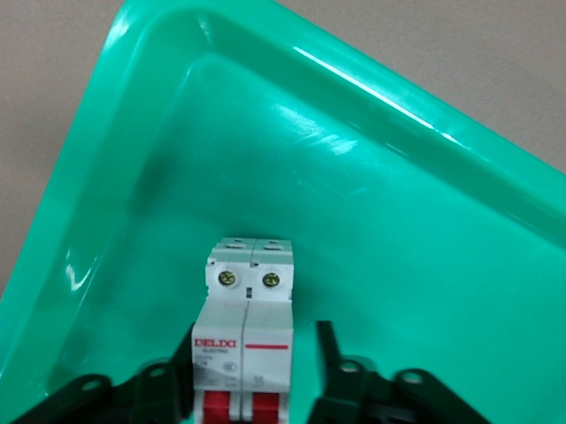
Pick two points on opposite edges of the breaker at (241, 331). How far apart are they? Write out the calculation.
Physical span ≈ 3.5 cm
Edge pixels: (193, 331), (293, 331)
Span in pixels = 293 - 193 = 100 px
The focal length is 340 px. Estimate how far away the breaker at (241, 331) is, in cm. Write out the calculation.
Depth = focal length * physical span / span in pixels = 340 * 3.5 / 100 = 11.9 cm
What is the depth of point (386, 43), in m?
0.159
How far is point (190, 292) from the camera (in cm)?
18.3
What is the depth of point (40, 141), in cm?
16.7
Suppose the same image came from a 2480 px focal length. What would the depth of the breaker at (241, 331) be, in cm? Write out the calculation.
Depth = focal length * physical span / span in pixels = 2480 * 3.5 / 100 = 86.8 cm
